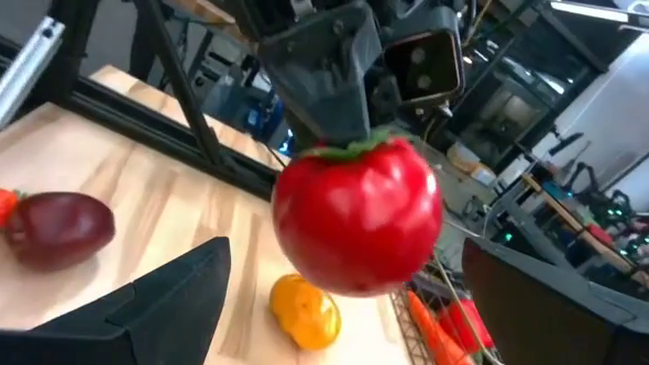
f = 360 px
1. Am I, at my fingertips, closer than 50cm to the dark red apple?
yes
